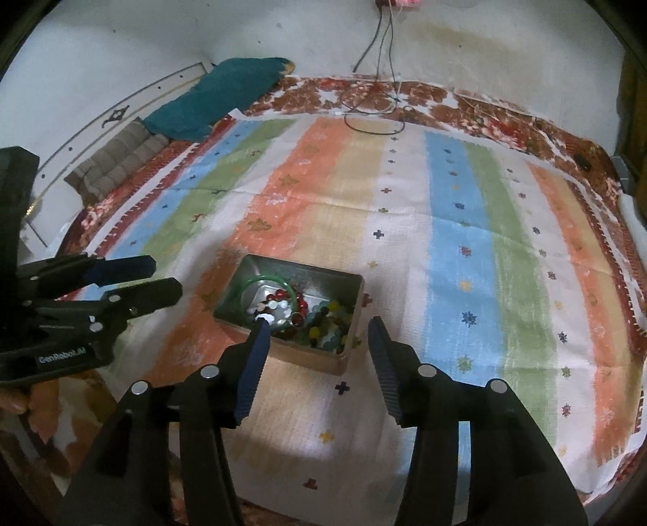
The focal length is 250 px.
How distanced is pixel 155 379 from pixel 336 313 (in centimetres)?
24.8

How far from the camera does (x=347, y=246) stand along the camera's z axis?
14.26 inches

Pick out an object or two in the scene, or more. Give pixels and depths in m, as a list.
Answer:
- tin (339, 276): 0.262 m

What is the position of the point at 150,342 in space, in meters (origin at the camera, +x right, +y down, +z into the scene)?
(-0.237, 0.106, 0.270)

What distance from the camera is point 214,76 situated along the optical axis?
74.8 centimetres

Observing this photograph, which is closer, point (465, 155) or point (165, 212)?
point (165, 212)

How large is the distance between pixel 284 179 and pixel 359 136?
9.89 inches

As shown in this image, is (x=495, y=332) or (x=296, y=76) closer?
(x=495, y=332)

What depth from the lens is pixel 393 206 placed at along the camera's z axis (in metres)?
0.404

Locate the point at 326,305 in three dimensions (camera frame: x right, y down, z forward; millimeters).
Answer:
(4, 47, 292)

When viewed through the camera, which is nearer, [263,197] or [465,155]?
[263,197]

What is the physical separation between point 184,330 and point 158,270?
139 mm

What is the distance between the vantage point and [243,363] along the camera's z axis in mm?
83

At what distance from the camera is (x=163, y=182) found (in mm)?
540

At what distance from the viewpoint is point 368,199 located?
0.420 metres

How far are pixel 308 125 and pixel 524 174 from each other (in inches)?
24.72

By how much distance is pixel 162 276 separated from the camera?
0.342 m

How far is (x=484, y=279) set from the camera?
308mm
